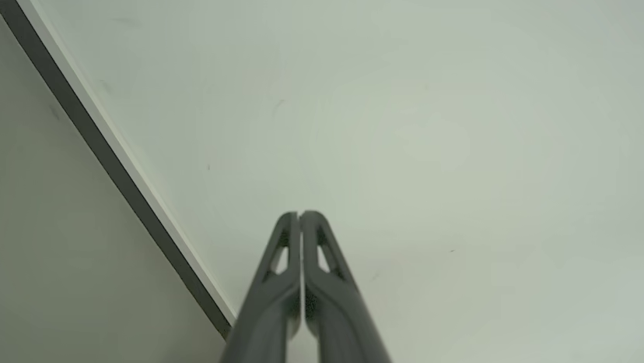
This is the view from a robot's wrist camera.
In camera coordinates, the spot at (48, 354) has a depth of 50 centimeters.
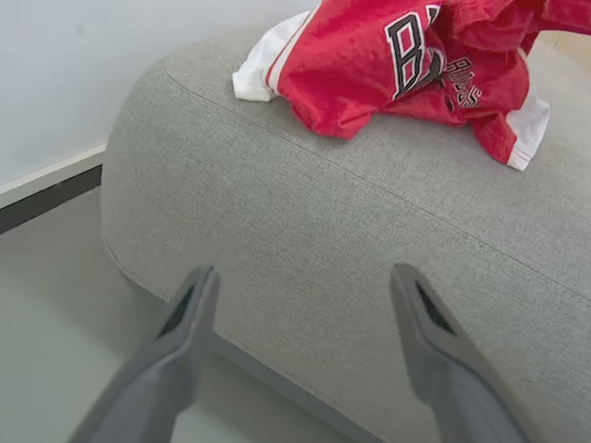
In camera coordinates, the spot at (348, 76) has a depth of 32 centimeters.
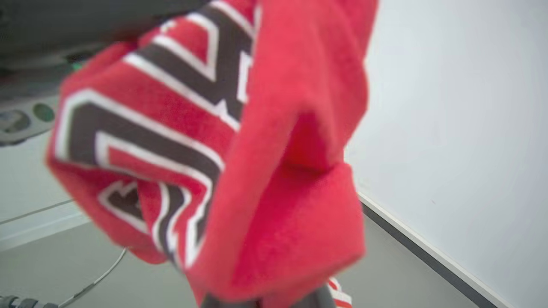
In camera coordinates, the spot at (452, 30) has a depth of 43 centimeters.
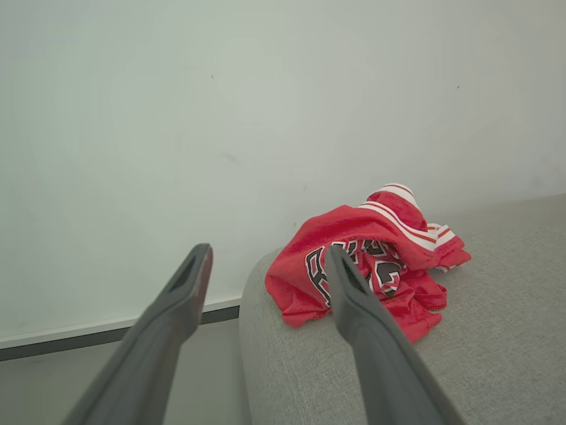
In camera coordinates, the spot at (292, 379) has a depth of 26 centimeters.
